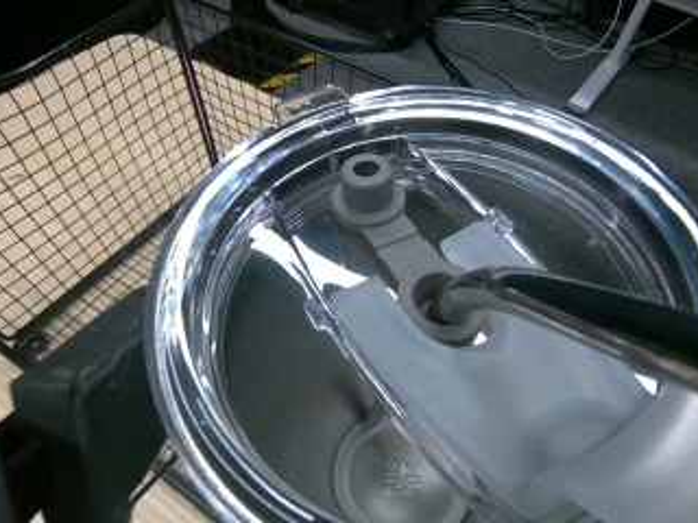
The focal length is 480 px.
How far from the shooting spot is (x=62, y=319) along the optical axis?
0.344 metres

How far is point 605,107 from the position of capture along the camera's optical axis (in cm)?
149.4

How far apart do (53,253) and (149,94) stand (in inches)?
8.22

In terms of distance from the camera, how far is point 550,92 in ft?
4.966

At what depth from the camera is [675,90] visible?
156.6 centimetres

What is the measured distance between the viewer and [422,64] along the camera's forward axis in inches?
62.26

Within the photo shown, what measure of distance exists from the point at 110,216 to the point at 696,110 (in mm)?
1820

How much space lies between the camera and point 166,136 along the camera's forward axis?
18.10 inches

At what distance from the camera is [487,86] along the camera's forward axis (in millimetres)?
1522

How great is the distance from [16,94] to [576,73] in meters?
1.642

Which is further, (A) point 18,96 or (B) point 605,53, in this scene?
(B) point 605,53

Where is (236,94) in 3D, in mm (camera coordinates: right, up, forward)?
(-117, 175, 503)

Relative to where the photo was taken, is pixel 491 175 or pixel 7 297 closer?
pixel 491 175

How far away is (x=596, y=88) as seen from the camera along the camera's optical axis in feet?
4.892

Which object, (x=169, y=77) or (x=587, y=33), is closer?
(x=169, y=77)

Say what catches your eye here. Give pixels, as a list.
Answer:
- clear lid (528, 229)
- dark straw (659, 336)

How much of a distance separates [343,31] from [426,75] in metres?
0.350

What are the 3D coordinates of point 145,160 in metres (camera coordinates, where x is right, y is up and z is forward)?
(-0.184, 0.092, 0.442)
